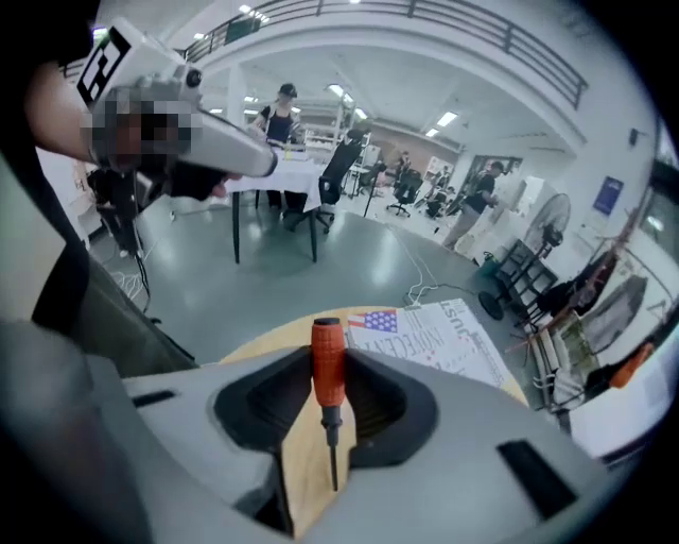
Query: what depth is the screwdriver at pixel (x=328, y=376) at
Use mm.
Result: The depth is 84 millimeters.
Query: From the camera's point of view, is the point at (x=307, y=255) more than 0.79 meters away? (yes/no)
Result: Yes
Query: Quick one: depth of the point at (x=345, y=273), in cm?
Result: 140.8 centimeters or so.
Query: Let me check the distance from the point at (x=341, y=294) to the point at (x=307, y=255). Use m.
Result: I get 0.531 meters.
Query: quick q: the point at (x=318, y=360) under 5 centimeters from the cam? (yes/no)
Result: No
